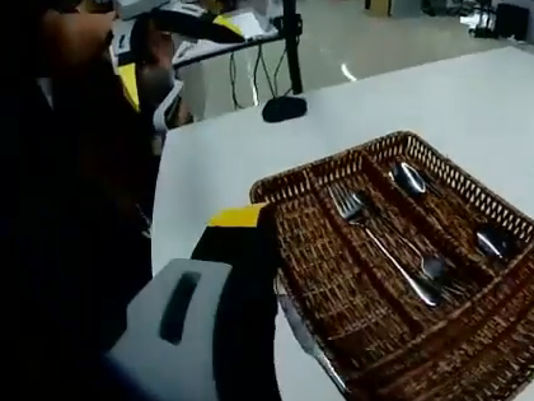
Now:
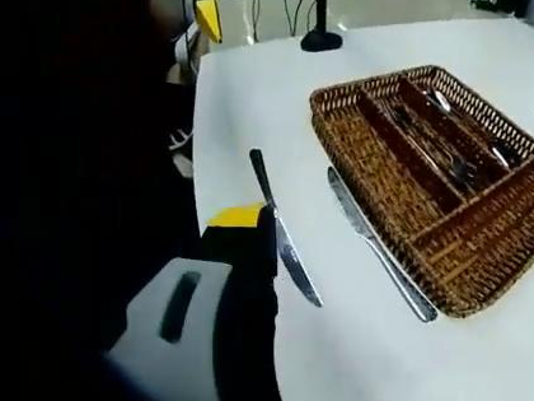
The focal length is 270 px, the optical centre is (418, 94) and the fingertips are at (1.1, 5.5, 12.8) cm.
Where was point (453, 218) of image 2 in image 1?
[419, 342]
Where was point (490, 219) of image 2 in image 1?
[471, 331]
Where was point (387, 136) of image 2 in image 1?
[340, 235]
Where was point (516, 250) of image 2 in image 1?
[506, 364]
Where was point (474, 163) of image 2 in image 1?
[454, 259]
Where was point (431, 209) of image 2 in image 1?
[393, 325]
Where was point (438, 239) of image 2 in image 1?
[399, 363]
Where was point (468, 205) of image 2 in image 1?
[439, 327]
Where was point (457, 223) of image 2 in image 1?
[424, 344]
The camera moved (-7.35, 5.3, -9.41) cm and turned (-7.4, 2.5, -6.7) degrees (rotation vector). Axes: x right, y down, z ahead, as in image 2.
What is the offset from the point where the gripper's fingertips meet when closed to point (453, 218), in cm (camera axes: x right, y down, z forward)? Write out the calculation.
In image 1: (419, 342)
Lens distortion: too large to triangulate
Estimated depth ≈ 26.2 cm
Right of the camera ≈ 3.6 cm
Down from the camera ≈ 13.1 cm
Offset = (right, down, depth) − fingertips = (3.6, 13.1, 26.2) − (1.1, 5.5, 12.8) = (2.5, 7.6, 13.4) cm
Between the fingers? no
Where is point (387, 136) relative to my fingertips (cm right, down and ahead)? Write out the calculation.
In image 1: (340, 235)
Lens distortion: too large to triangulate
Estimated depth ≈ 38.1 cm
Right of the camera ≈ -4.6 cm
Down from the camera ≈ 6.1 cm
Offset = (right, down, depth) − fingertips = (-4.6, 6.1, 38.1) − (1.1, 5.5, 12.8) = (-5.7, 0.6, 25.3) cm
Between the fingers? no
